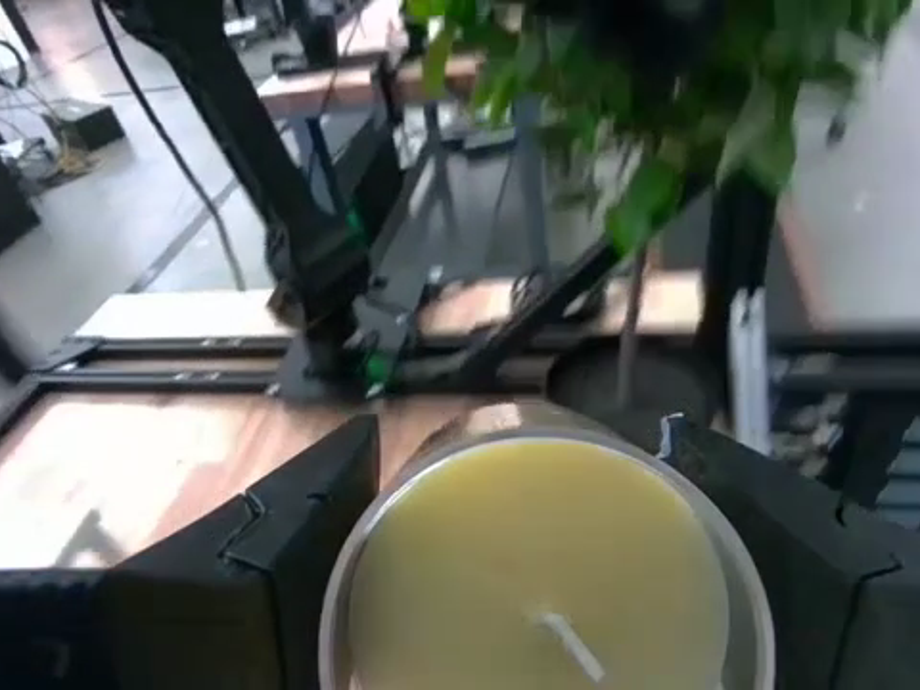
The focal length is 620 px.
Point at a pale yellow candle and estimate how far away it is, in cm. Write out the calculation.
Pixel: (547, 574)
Opposite edges: (345, 545), (744, 545)
Size in the image = 744 - 345 = 399 px
Physical size ≈ 4.5 cm
Distance from the camera = focal length · physical size / size in the image = 620 · 4.5 / 399 = 7.0 cm
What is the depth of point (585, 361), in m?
0.477
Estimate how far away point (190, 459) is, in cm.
59.9
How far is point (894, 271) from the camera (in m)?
1.936
